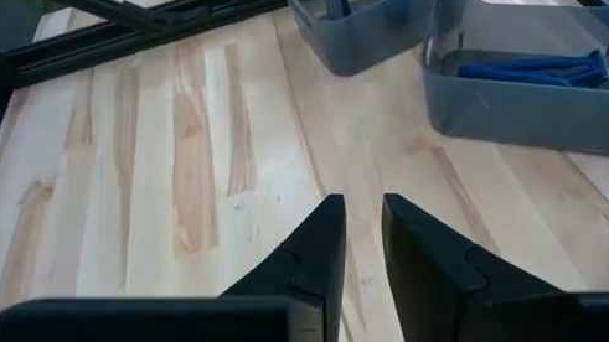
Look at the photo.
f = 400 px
How far from the camera would you say the spot at (325, 290) is? Use cm. Round it. Answer in a sentence.
The spot at (325, 290) is at a depth of 6 cm.
Estimate the camera's range to the spot at (517, 193). Use cm. Round it. Answer in a sentence.
From the viewpoint of this photo, the spot at (517, 193) is 33 cm away.
How far does the spot at (397, 43) sit from the spot at (325, 290)? Use cm. Round it. Answer in a sentence.
The real-world distance between the spot at (325, 290) and the spot at (397, 43) is approximately 42 cm.
Which is farther out, the spot at (543, 41) or the spot at (583, 268)? Answer in a sentence.
Between the spot at (543, 41) and the spot at (583, 268), the one lying at greater depth is the spot at (543, 41).
Tell me the distance from the viewpoint to the spot at (290, 162). Use cm. Round it. Answer in a sentence.
The spot at (290, 162) sits 40 cm from the camera.
Next, the distance between the spot at (290, 162) and the spot at (517, 193). Use cm. Round it. Answer in a sentence.
Measured point to point, the spot at (290, 162) and the spot at (517, 193) are 21 cm apart.
